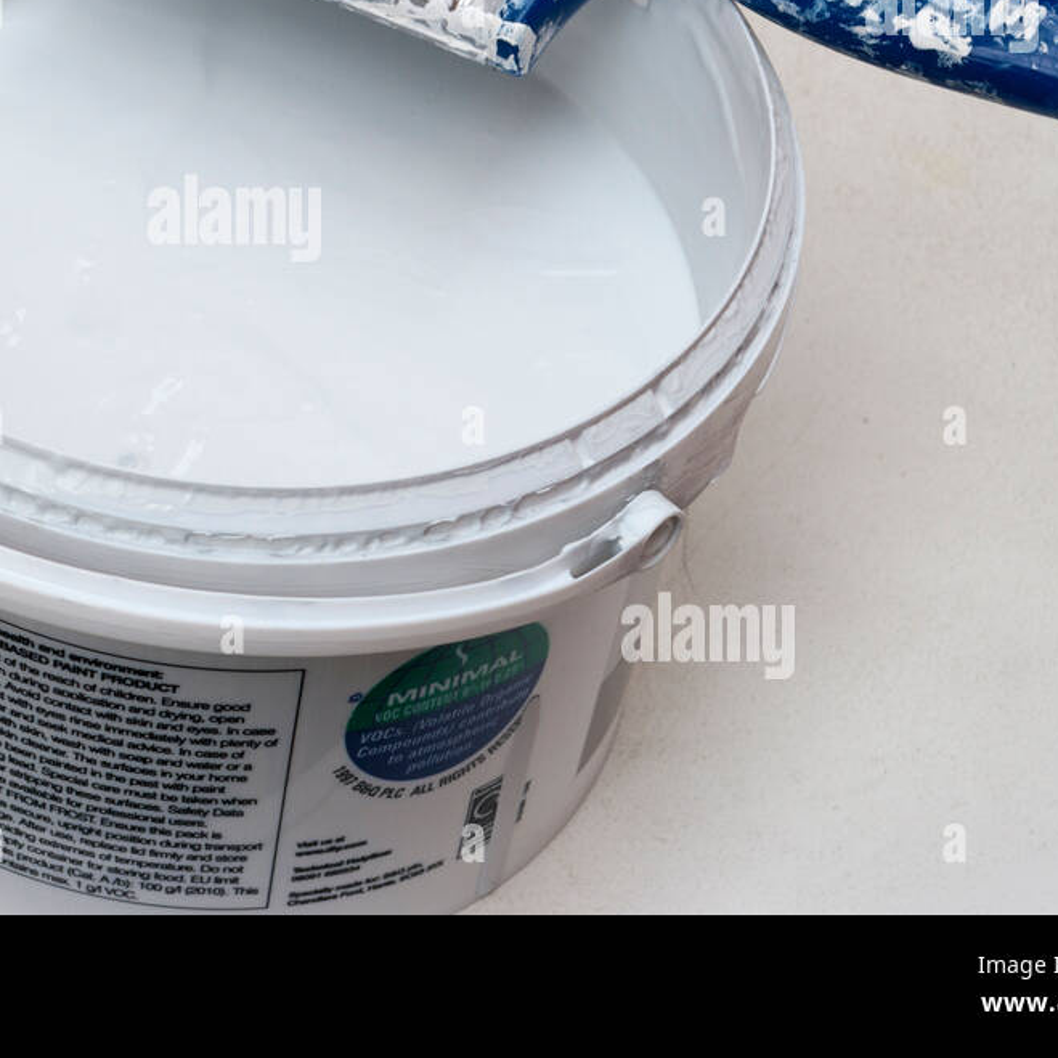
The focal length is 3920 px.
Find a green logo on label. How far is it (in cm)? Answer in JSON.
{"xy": [443, 703], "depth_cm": 71.0}
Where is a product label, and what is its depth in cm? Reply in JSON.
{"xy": [156, 750], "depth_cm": 70.2}
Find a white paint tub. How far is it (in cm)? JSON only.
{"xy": [187, 378], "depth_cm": 74.9}
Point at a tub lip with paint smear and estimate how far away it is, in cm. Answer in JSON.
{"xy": [143, 500], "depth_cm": 66.2}
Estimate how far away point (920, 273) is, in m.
0.868
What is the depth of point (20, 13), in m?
0.813
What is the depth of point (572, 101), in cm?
79.7
